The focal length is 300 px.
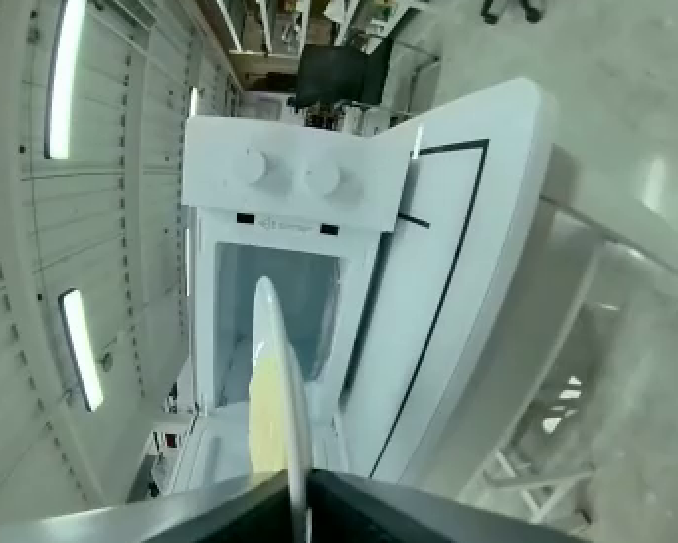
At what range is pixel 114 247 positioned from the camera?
2984 mm

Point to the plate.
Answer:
(281, 404)

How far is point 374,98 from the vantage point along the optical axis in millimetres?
2126

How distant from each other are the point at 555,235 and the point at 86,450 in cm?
375.8

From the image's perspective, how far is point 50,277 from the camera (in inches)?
75.48

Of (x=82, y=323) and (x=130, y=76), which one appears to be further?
(x=130, y=76)

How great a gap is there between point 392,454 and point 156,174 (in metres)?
4.37

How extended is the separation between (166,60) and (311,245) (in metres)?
4.19

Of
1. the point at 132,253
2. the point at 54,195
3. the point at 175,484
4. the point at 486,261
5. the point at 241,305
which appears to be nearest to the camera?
the point at 486,261

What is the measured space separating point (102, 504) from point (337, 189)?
164.86 inches

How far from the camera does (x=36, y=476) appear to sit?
144.3 cm

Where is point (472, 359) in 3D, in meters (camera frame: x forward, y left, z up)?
(0.227, -0.108, -0.066)

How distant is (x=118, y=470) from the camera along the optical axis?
2.59 metres

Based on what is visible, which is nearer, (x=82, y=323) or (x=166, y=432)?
(x=82, y=323)

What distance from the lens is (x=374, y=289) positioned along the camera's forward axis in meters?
0.43

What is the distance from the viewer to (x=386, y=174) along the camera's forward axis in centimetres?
33.0

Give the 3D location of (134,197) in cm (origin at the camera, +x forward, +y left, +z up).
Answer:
(313.8, 237.7, 96.0)

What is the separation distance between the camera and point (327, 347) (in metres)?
0.46
